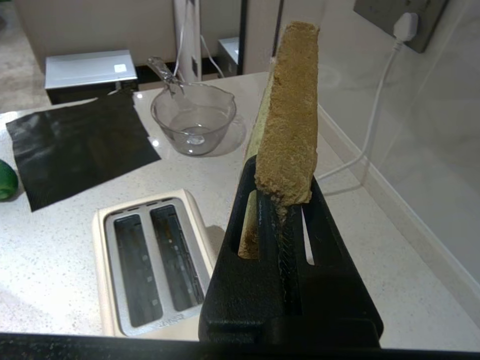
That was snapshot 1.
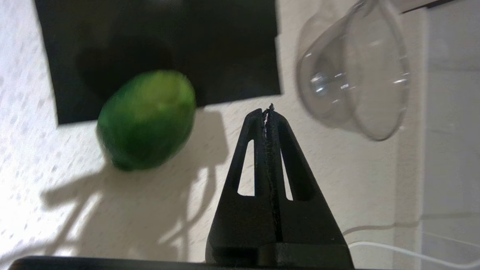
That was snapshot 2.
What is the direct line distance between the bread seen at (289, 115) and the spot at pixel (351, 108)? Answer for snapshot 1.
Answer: Just about 601 millimetres.
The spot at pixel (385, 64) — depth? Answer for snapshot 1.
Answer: Approximately 543 millimetres.
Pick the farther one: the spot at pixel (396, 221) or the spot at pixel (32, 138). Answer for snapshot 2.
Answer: That's the spot at pixel (396, 221).
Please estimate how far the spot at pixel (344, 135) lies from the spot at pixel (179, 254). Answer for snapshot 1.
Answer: Looks like 479 millimetres.
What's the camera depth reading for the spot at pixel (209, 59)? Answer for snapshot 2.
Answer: It's 276 millimetres away.
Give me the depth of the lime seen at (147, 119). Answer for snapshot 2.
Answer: Close to 177 millimetres.
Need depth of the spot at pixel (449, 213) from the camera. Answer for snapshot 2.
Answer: It's roughly 491 millimetres from the lens.
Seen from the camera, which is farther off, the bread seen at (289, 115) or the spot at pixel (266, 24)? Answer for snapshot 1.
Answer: The spot at pixel (266, 24) is deeper.
